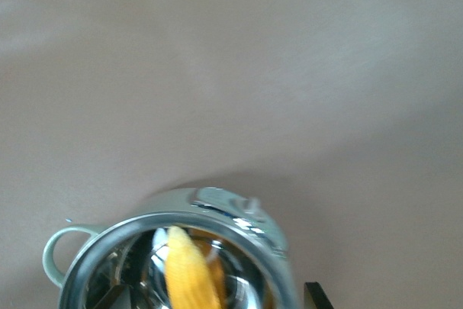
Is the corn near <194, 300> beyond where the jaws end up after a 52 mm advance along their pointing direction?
yes

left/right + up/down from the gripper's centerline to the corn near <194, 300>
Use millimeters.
32 mm to the left, 78 mm down

